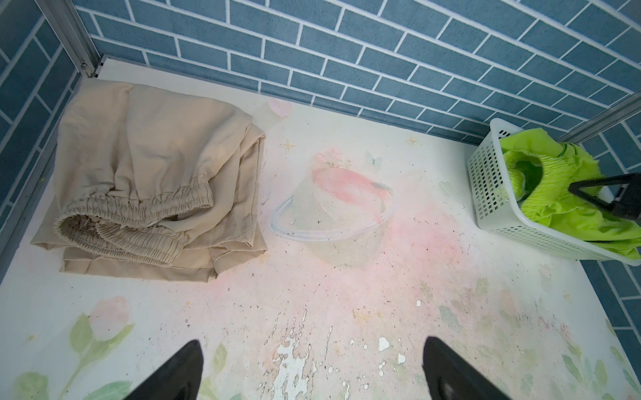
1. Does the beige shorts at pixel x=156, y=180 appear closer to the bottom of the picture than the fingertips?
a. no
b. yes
a. no
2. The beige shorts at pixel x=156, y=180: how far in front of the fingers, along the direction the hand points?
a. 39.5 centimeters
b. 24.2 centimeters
b. 24.2 centimeters
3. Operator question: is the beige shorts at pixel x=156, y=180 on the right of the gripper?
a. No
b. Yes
a. No
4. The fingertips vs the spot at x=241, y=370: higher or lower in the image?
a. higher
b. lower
a. higher
